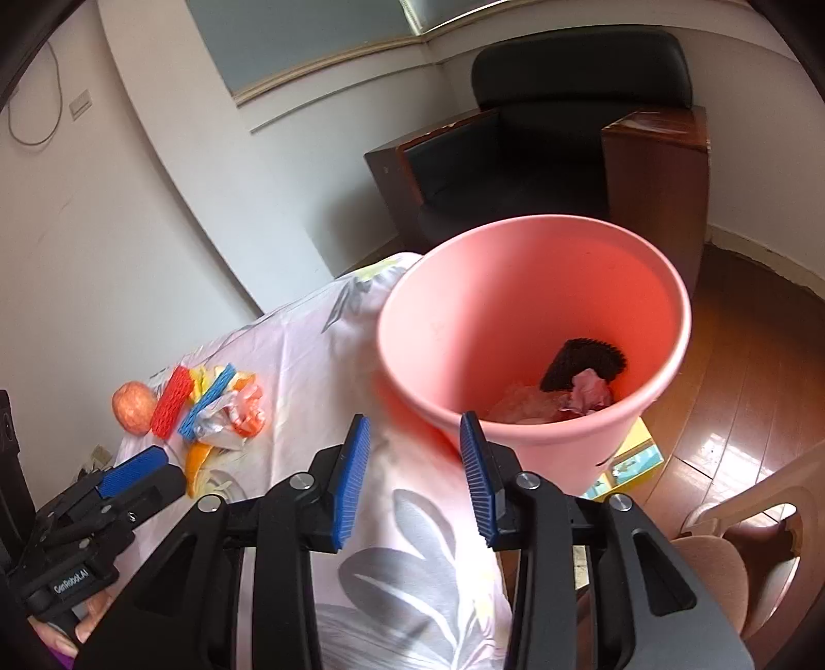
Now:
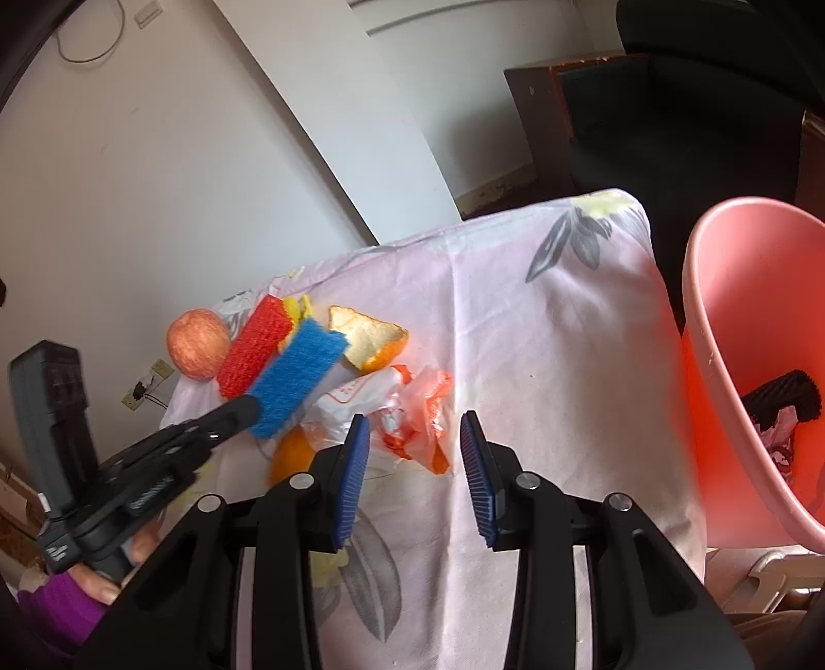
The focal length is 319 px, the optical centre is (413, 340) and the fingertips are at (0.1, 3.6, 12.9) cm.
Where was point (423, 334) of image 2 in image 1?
[265, 375]
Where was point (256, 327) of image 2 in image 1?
[172, 387]
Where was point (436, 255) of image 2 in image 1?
[276, 326]
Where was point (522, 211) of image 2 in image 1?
[323, 287]
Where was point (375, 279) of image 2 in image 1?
[242, 348]
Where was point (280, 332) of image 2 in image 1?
[187, 389]
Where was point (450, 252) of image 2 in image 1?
[283, 323]
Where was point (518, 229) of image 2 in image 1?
[320, 300]
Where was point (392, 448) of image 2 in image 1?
[238, 431]
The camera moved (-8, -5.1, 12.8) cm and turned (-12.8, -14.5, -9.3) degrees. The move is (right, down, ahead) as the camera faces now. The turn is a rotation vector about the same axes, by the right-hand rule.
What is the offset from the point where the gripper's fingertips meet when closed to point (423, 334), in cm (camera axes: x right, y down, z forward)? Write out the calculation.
Same point in image 1: (265, 375)
Lens distortion: too large to triangulate
Depth ≈ 21.3 cm
Right of the camera = (x − centre x) × depth / focal length = (423 − 413) × 21.3 / 319 = 0.7 cm
Down from the camera = (y − centre y) × depth / focal length = (334 − 340) × 21.3 / 319 = -0.4 cm
Offset = (right, down, depth) − fingertips = (0.7, -0.4, 21.3) − (0.1, 3.6, 12.9) = (0.6, -4.0, 8.4) cm
If I closed now, would that point be between the fingertips? no
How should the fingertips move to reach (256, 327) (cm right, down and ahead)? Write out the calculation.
Same point in image 1: (172, 387)
Lens distortion: too large to triangulate
Depth ≈ 24.2 cm
Right of the camera ≈ -13.2 cm
Down from the camera ≈ -1.0 cm
Offset = (right, down, depth) − fingertips = (-13.2, -1.0, 24.2) − (0.1, 3.6, 12.9) = (-13.3, -4.6, 11.3) cm
If I closed now, would that point be between the fingertips? no
